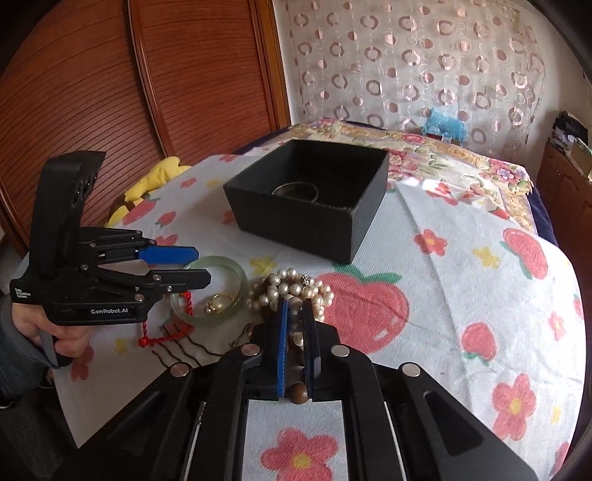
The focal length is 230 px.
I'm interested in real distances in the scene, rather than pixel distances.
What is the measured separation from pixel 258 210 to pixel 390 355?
157 millimetres

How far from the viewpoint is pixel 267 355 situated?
0.079 m

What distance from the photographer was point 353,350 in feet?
0.255

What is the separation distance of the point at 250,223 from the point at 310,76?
2.175 m

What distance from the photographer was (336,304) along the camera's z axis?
165 millimetres

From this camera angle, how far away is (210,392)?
0.057 m

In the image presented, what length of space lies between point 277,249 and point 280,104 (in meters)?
2.221

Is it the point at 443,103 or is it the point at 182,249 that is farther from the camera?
the point at 443,103

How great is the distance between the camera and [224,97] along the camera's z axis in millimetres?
887

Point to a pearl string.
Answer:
(292,285)

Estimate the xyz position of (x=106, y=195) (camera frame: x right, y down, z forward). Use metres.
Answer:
(-0.713, -0.204, 0.627)

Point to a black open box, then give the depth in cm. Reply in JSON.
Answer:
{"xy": [307, 207], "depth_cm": 16.5}

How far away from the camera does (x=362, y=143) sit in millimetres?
1084

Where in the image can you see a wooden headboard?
[111, 93]

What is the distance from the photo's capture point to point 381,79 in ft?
4.589

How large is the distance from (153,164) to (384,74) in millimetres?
1806

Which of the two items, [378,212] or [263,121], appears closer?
[378,212]

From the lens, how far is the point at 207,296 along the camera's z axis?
7.30 inches

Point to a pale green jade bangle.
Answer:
[239, 272]

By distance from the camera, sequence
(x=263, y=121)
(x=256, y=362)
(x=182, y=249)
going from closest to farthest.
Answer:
1. (x=256, y=362)
2. (x=182, y=249)
3. (x=263, y=121)

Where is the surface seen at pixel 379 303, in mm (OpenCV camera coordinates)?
(63, 40, 159)

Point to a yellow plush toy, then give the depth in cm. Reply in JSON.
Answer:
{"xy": [155, 178], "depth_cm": 55.1}
